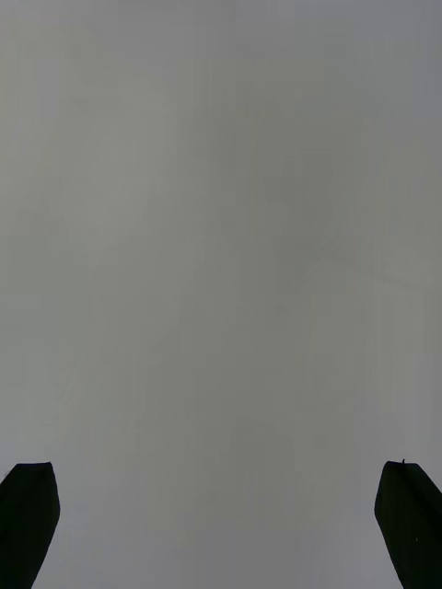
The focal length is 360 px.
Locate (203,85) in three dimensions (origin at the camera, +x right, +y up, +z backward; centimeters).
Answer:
(-1.9, 25.2, -43.1)

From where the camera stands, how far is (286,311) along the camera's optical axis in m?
0.36

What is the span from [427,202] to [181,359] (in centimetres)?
30.8

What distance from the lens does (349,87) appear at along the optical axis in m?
0.42

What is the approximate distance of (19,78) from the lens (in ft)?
1.46

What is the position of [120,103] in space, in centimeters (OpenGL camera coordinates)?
(-11.8, 23.0, -42.9)

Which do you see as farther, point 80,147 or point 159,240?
point 80,147

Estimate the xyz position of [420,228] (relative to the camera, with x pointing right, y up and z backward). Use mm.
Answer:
(212, 70, -377)

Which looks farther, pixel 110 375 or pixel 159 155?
pixel 159 155

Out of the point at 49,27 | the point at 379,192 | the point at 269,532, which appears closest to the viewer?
the point at 269,532

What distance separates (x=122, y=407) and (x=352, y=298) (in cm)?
25.0

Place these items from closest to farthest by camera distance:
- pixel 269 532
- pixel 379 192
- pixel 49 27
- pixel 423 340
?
pixel 269 532 < pixel 423 340 < pixel 379 192 < pixel 49 27

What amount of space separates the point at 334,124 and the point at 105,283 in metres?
0.31

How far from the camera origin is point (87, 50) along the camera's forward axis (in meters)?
0.45

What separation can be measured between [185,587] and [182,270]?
288mm

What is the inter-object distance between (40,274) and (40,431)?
0.16m

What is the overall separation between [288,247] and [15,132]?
1.149ft

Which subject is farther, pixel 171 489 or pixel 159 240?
pixel 159 240

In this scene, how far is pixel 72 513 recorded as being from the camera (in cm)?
32.7

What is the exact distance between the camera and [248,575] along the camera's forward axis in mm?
310

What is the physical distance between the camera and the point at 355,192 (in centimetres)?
38.9

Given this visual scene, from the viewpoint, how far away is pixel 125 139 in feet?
1.37

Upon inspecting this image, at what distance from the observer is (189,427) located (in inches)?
13.38
